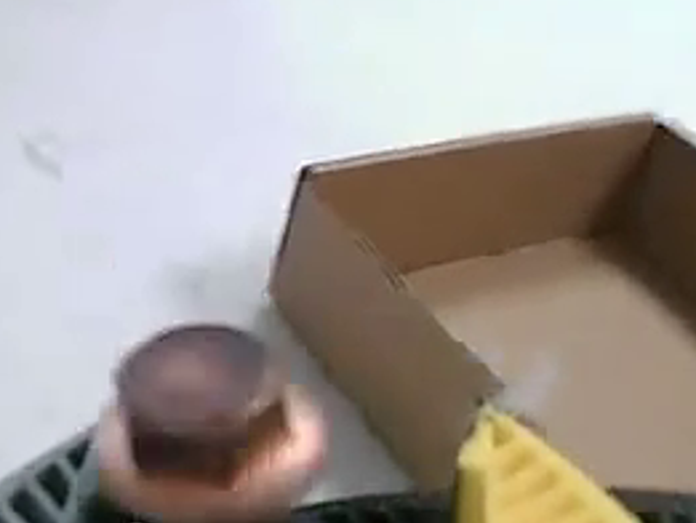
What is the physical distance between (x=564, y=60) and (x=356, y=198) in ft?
0.936

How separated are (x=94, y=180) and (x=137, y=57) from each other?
0.350 feet

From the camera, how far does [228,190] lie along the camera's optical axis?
46.2 centimetres

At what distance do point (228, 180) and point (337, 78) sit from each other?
0.395ft

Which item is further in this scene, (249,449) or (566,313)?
(566,313)

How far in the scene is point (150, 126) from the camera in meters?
0.485

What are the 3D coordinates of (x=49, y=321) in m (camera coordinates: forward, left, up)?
(0.375, 0.094, -0.019)

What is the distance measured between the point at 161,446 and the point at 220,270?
31.2cm

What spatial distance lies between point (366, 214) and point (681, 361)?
132mm

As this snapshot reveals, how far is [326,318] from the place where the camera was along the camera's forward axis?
1.203 ft

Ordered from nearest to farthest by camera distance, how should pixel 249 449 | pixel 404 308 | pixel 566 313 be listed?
pixel 249 449 → pixel 404 308 → pixel 566 313

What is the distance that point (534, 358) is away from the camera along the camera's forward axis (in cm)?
43.8

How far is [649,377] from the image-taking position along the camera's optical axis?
1.462 feet

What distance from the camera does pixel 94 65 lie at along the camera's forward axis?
51.5 centimetres

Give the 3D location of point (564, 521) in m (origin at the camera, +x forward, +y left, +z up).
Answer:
(0.104, -0.018, -0.022)

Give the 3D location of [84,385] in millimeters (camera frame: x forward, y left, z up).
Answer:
(356, 79, -37)

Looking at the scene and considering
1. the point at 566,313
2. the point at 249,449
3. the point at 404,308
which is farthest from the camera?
the point at 566,313

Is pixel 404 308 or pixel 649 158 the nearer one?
pixel 404 308

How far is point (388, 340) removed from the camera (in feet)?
1.125

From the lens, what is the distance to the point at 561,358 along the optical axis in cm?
44.1

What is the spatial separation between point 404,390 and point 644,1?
468 millimetres

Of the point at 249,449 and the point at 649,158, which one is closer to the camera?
the point at 249,449

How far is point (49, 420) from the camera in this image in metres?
0.340
